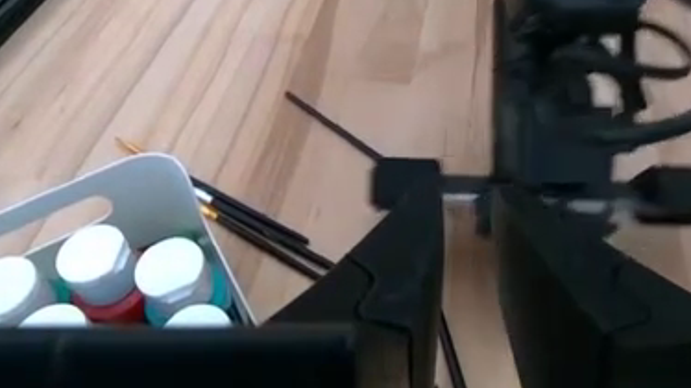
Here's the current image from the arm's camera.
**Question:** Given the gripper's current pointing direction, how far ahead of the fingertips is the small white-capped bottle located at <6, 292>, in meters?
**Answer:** 0.094 meters

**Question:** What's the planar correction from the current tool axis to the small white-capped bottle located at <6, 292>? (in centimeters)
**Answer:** Left 16.8 centimeters, down 8.9 centimeters

